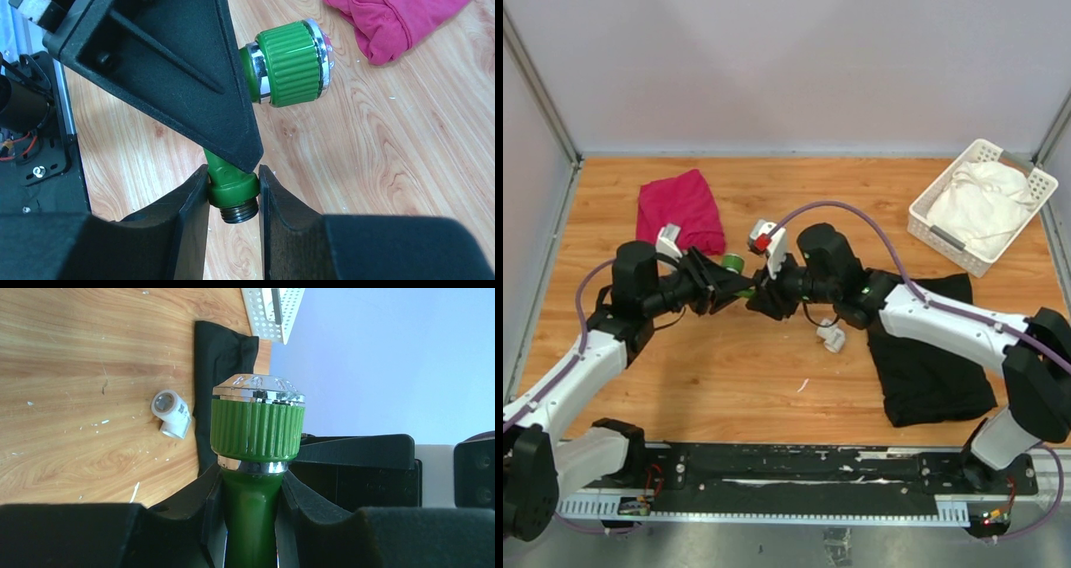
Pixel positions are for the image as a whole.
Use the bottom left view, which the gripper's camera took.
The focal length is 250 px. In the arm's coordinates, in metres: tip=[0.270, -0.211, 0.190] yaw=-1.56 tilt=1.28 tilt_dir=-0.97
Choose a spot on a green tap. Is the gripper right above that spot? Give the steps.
Green tap: pixel (256, 428)
Going straight down, the gripper lands at: (47, 427)
Gap right in the image ≈ -0.046 m (as if seen from straight overhead; perspective puts the point's pixel right of the landing spot)
Gap up in the image ≈ 0.036 m
Image right, in the arm's axes = (cos(yaw), sin(yaw)) = (cos(-1.56), sin(-1.56)) = (0.011, -1.000)
Image up, in the arm's axes = (-sin(yaw), cos(yaw)) = (1.000, 0.011)
Move = gap right × image right + gap up × image up = -0.046 × (0.011, -1.000) + 0.036 × (1.000, 0.011) = (0.035, 0.046) m
Target = tip + move = (0.270, -0.211) + (0.035, 0.046) = (0.305, -0.165) m
Distance to move = √(0.035² + 0.046²) = 0.058 m
Lined up (within 0.02 m)? 0.058 ≥ 0.02, so no
